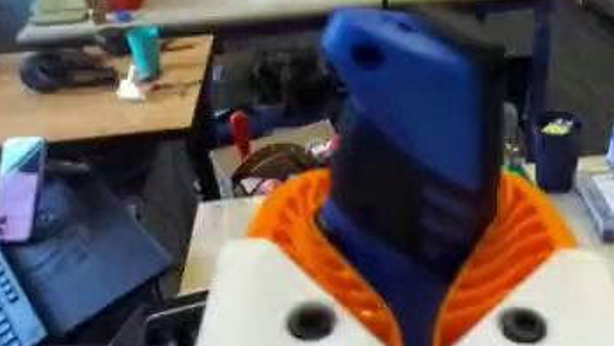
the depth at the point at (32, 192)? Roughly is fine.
100 cm or so.
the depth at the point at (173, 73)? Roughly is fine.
179 cm or so.
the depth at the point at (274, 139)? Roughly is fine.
133 cm or so.
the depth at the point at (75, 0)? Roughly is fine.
236 cm or so.
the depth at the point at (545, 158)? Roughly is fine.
91 cm or so.
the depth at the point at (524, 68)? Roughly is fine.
233 cm or so.
